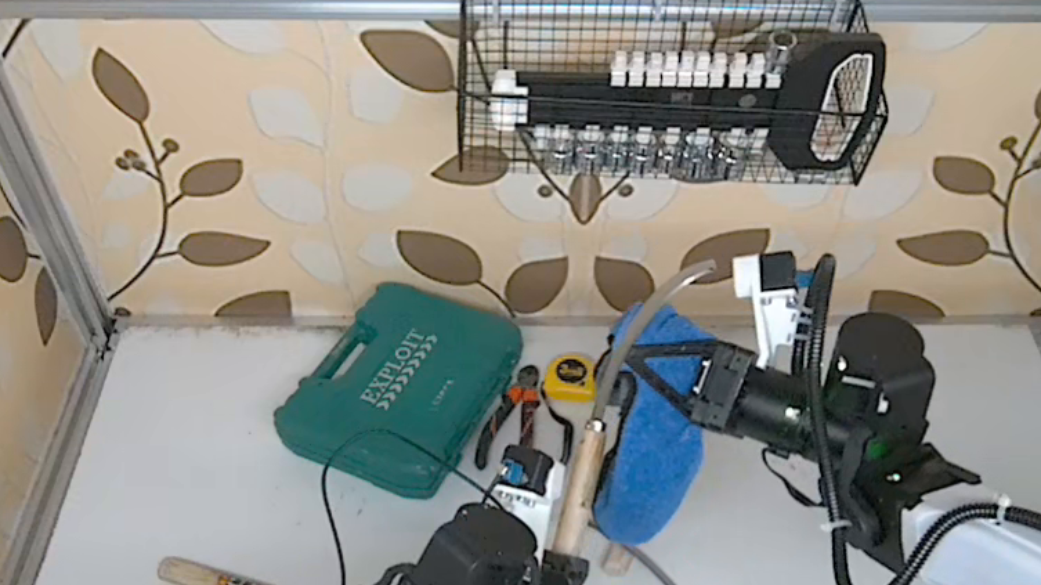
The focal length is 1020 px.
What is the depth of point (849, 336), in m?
0.695
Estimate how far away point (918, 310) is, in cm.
124.8
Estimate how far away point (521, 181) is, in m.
1.119
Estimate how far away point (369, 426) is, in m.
1.082
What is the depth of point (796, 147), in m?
0.881
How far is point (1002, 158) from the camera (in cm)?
108.5
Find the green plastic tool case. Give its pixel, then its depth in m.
(405, 397), 1.091 m
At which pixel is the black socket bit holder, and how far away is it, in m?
(810, 104), 0.853 m
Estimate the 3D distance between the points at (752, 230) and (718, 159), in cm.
27.9
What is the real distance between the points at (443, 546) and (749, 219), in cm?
68.3
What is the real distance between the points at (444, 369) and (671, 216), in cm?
30.7
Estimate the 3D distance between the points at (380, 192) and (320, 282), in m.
0.155
